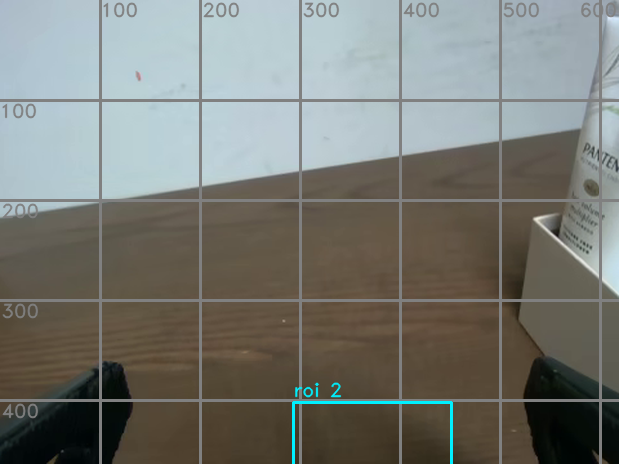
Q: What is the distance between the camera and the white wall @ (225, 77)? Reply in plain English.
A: I'd estimate 56 cm.
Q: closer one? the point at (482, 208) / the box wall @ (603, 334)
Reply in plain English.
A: The box wall @ (603, 334) is closer.
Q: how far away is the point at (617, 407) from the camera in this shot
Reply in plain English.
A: About 7 cm from the camera.
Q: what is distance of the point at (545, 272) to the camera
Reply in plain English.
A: Its depth is about 26 cm.
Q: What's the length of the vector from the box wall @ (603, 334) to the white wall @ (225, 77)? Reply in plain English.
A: Looks like 50 cm.
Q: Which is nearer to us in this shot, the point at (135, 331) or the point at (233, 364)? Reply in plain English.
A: The point at (233, 364), it seems.
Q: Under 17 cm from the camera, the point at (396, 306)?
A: No.
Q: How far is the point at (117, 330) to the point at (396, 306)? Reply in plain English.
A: It's about 25 cm.
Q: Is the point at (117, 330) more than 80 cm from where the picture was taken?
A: No.
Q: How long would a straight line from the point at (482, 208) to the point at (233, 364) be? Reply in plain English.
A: Just about 31 cm.
